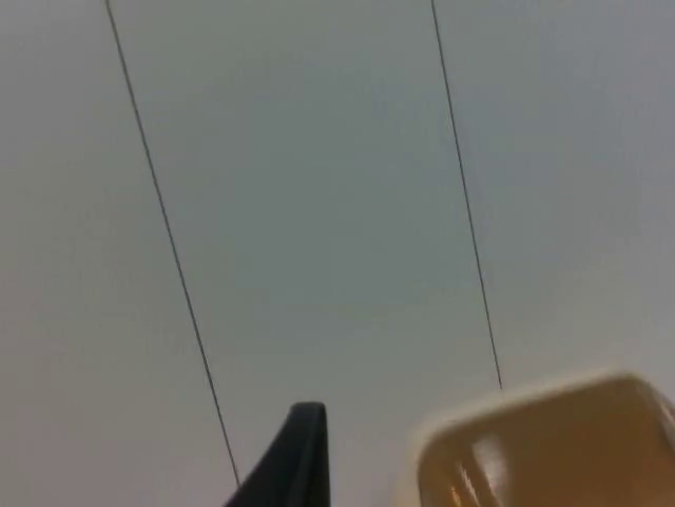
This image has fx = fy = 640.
Point (364,360) — depth? [millimetres] No need to be exact. Return JSON.
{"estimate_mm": 893}
I want to know how far point (463,58) is from the camera. [millimetres] No need to be exact. Return JSON.
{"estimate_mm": 824}
If I'm looking through this camera, how far away is point (514,208)? [millimetres] No need to be exact. Return JSON.
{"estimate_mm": 877}
Estimate how far from the lens point (351,218) is. [millimetres] No need to be exact. Return JSON.
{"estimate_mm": 846}
Point (645,222) — depth? [millimetres] No need to be exact. Return JSON.
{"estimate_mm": 908}
Taking 450 millimeters as the threshold, is point (349,36) beyond it from the camera? Return JSON.
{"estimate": true}
What's the depth of point (305,290) in this frame? [millimetres] No need to be exact. Return JSON.
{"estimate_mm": 858}
